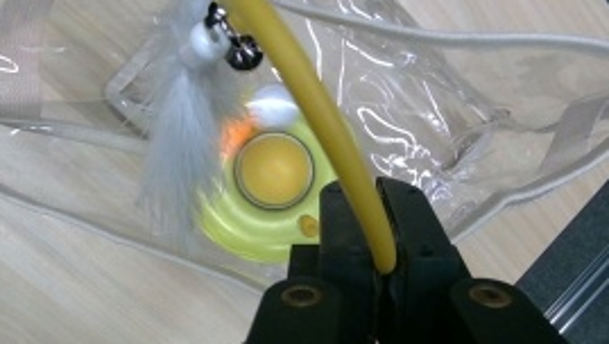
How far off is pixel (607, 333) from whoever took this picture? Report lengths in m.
The camera is 1.262 m from pixel (607, 333).
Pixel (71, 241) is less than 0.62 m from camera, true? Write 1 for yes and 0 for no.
1
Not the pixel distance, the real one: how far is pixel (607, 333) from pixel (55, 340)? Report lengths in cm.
It comes to 137.4 cm.
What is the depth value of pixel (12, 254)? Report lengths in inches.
Its depth is about 14.0 in.
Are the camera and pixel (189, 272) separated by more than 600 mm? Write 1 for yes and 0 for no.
0
